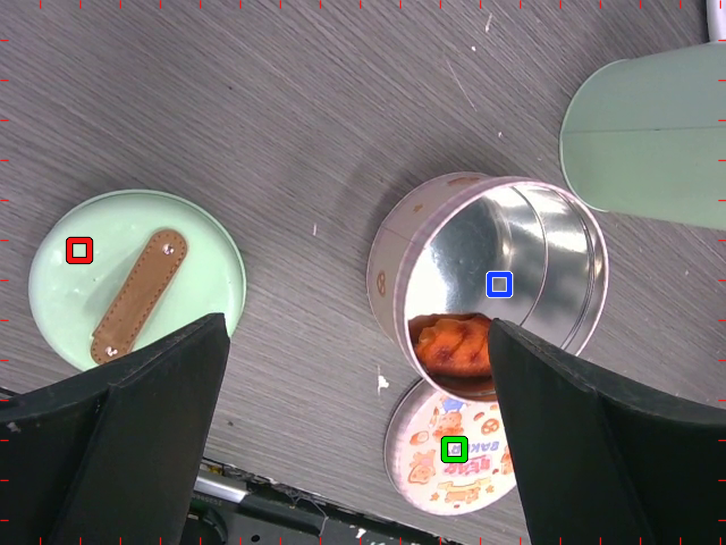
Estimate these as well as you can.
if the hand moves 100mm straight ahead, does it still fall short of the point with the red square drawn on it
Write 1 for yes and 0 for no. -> 0
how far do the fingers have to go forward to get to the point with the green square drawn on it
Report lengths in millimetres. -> 29
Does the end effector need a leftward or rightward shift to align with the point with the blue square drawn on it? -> right
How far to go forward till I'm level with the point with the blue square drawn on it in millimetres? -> 120
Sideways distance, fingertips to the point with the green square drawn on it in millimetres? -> right by 71
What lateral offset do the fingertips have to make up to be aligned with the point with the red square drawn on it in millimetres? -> left by 139
